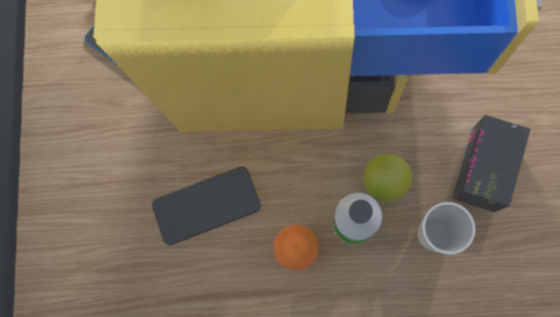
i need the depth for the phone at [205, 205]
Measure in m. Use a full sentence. In this image, the depth of the phone at [205, 205] is roughly 0.882 meters.
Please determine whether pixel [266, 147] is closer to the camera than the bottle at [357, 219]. No.
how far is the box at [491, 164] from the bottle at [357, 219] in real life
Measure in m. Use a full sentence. The straight-line distance between the bottle at [357, 219] and the box at [491, 164] is 0.239 meters.
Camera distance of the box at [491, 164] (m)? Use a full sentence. From the lens, the box at [491, 164] is about 0.797 meters away.
